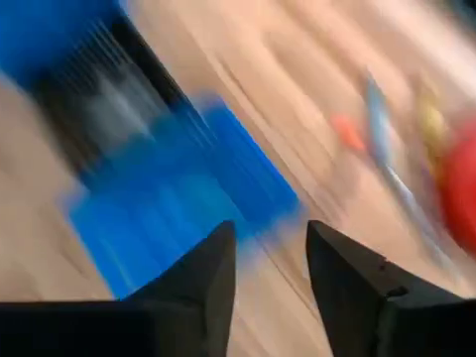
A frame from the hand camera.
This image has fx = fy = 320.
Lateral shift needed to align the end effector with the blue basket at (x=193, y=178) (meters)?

left 0.052 m

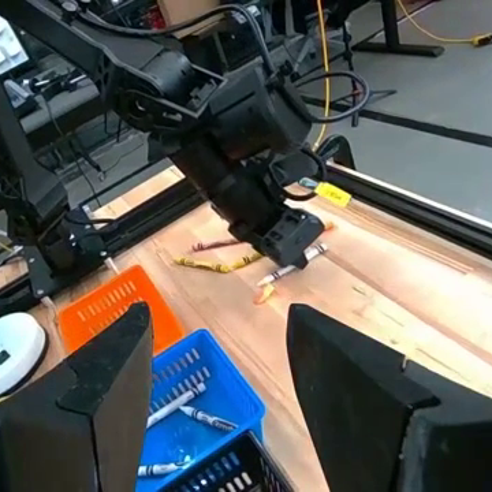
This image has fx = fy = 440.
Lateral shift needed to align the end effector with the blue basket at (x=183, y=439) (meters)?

left 0.012 m

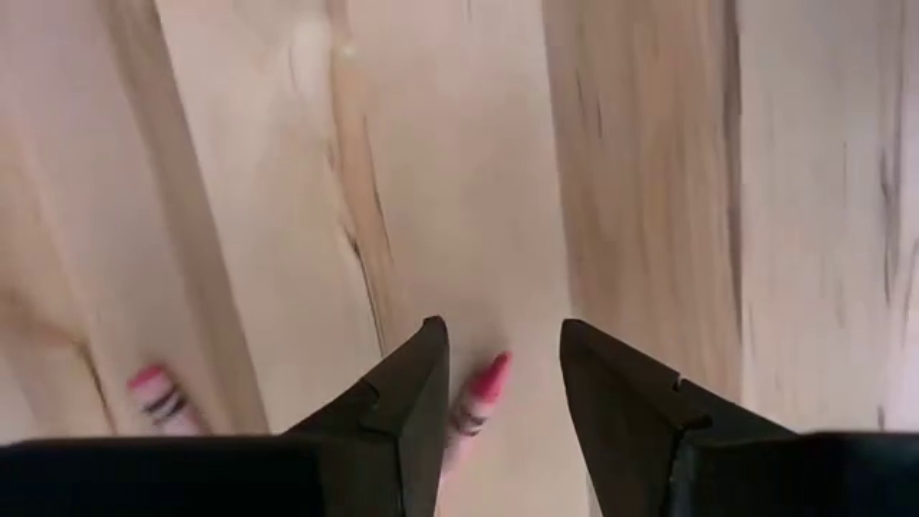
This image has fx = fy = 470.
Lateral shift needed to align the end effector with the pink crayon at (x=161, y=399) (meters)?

left 0.096 m

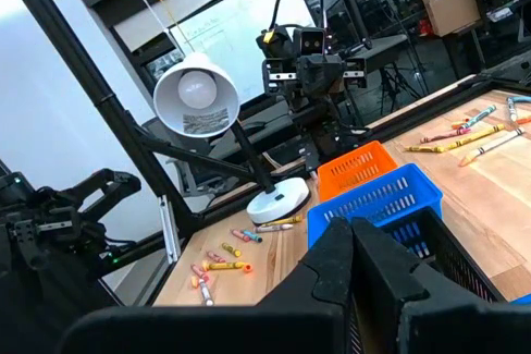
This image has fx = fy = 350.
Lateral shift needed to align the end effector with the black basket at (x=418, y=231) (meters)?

right 0.090 m

